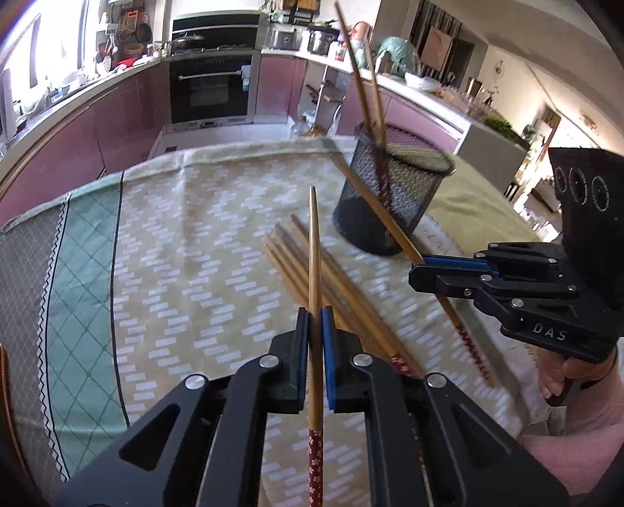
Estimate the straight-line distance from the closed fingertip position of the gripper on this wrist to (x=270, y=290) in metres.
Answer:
0.053

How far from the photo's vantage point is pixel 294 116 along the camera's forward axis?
2030mm

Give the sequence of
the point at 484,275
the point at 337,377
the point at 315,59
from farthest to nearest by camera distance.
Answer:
the point at 315,59
the point at 484,275
the point at 337,377

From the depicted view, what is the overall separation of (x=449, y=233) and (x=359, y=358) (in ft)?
0.808

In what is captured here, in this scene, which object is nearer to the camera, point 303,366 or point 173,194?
point 303,366

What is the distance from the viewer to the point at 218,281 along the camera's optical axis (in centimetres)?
16.9

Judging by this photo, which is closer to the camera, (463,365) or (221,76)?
(463,365)

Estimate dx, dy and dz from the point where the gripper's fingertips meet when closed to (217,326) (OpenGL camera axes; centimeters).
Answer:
(-6.4, -1.5, -1.6)

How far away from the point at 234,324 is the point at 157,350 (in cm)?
5.9

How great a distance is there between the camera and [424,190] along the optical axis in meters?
0.164

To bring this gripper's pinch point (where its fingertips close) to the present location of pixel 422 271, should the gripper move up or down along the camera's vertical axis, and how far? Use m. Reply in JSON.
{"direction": "up", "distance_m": 0.023}

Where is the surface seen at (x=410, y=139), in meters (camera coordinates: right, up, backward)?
(0.092, 0.108, -0.198)

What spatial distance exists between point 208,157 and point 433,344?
300 mm

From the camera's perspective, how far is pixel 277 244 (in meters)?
0.202

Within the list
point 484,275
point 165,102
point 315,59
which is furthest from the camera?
point 165,102

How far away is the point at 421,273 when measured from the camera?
0.449 ft

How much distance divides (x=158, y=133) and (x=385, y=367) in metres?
2.350

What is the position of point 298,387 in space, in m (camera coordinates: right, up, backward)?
(-0.005, -0.044, -0.069)

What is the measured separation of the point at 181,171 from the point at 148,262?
120 millimetres

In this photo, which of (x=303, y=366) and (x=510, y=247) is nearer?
(x=303, y=366)

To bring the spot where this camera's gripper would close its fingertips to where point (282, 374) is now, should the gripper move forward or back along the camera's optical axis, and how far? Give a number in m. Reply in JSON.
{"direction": "back", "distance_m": 0.056}

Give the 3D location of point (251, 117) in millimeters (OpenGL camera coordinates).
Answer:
(-606, 1332, -2039)

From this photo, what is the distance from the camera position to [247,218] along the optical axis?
216mm

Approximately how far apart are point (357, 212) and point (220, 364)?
15.7cm

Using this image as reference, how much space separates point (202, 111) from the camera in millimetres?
1796

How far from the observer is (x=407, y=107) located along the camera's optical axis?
2.533 ft

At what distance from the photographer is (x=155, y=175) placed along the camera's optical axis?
0.219 metres
